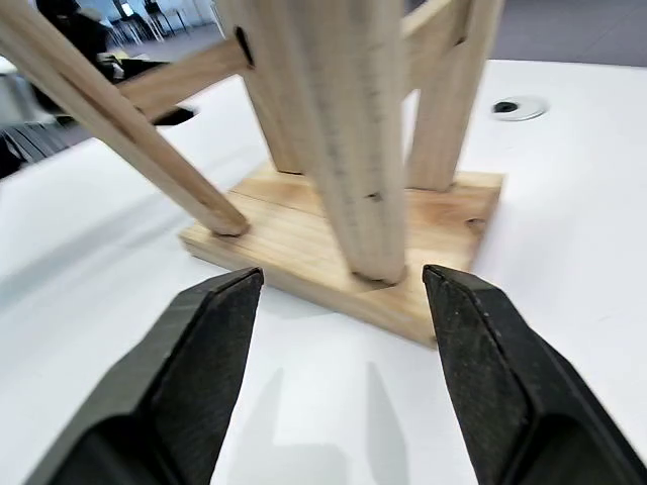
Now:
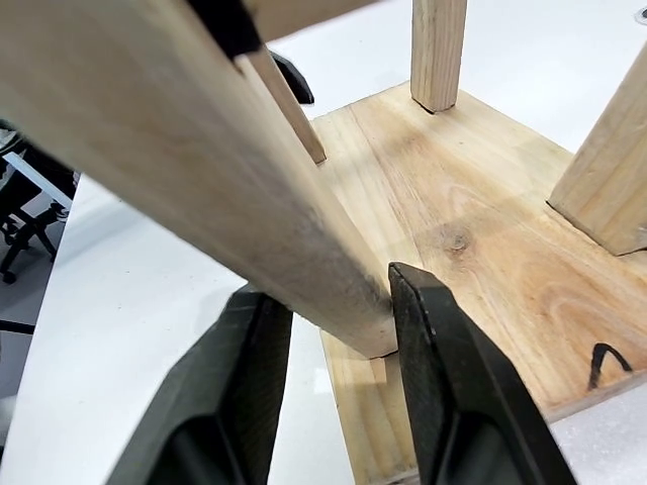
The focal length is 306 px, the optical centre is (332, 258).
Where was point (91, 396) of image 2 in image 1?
out of view
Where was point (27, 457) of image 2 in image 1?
out of view
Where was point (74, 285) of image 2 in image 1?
out of view
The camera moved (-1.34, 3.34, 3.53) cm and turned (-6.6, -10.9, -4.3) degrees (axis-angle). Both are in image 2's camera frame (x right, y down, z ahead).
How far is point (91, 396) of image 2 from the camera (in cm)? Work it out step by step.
Match in image 1: out of view, so can't triangulate
Estimated depth ≈ 18.1 cm
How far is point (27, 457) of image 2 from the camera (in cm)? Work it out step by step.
Match in image 1: out of view, so can't triangulate
Estimated depth ≈ 17.1 cm
